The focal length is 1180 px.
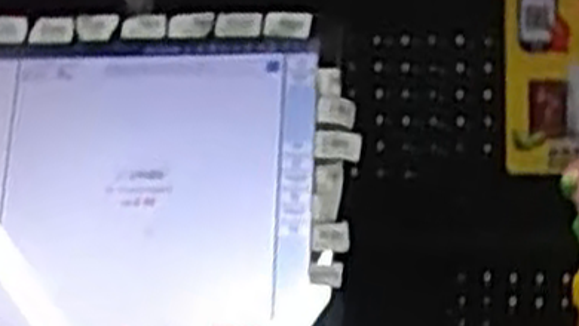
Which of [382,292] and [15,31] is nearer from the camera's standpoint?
[15,31]

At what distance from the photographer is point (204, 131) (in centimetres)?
86.0

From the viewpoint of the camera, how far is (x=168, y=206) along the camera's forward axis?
2.845ft

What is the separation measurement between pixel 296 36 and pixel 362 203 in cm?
26.2

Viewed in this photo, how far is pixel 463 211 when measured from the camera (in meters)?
1.11

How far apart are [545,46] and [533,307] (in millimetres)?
246

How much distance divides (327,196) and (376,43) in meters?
0.30

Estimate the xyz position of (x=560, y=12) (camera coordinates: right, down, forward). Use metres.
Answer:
(0.246, -0.137, 1.064)

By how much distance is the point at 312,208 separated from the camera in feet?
2.67

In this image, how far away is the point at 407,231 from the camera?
111.0cm

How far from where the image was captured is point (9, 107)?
92.2 centimetres

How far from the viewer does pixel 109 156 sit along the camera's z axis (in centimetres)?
87.1

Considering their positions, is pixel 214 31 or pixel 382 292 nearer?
pixel 214 31

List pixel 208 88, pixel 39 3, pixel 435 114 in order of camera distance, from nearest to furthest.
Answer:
1. pixel 208 88
2. pixel 39 3
3. pixel 435 114

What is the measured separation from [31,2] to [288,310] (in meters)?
0.39

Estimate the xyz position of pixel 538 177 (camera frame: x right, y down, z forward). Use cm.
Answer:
(23.1, 1.3, 108.2)

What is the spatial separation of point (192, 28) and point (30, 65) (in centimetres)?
12.6

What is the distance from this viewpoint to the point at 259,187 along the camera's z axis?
0.85 meters

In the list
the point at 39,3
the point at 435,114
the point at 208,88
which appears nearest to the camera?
the point at 208,88

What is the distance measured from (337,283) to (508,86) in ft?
1.23

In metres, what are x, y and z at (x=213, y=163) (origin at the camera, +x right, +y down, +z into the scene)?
(-0.055, 0.001, 0.859)

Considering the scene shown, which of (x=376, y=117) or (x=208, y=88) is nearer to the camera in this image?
(x=208, y=88)

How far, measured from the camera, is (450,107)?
115.5 centimetres
